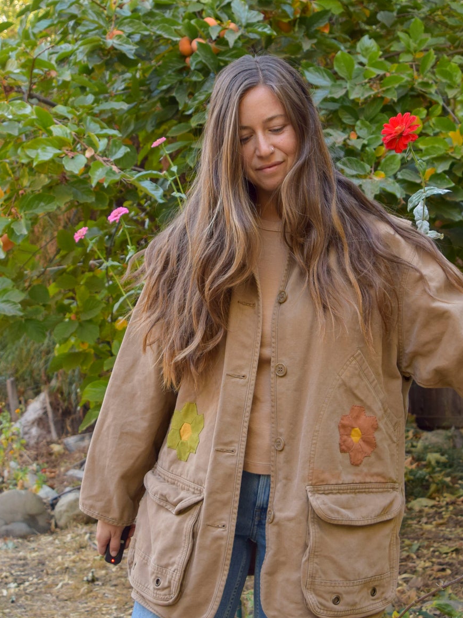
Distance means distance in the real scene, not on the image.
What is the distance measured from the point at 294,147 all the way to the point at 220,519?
672 mm

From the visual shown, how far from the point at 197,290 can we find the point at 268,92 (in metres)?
0.38

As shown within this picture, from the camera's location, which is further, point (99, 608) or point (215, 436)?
point (99, 608)

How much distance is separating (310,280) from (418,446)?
12.9ft

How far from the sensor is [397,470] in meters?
1.44

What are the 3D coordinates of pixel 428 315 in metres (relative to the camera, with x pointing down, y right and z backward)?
(0.01, 0.34, -1.40)

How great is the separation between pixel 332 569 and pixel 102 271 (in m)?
1.36

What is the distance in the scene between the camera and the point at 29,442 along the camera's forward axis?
6528 mm

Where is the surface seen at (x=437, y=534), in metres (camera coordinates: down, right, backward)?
(1.00, 0.92, -3.64)

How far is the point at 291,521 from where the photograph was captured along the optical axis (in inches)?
52.8

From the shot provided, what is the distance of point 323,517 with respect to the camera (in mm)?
1326

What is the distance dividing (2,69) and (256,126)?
129cm

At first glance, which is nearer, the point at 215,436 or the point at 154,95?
the point at 215,436

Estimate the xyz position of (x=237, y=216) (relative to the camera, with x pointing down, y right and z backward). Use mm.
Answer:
(-164, 10, -1458)

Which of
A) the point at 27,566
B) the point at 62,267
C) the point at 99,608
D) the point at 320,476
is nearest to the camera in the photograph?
the point at 320,476

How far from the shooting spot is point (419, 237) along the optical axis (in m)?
1.48

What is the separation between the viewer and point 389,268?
144 centimetres

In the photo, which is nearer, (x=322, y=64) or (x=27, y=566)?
(x=322, y=64)

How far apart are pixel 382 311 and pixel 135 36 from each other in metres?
1.52

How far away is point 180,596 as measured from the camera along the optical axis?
1.37 m

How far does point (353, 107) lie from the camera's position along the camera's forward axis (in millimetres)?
2380

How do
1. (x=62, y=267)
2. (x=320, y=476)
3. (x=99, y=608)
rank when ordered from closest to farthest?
(x=320, y=476) → (x=62, y=267) → (x=99, y=608)

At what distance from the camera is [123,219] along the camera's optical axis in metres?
2.51
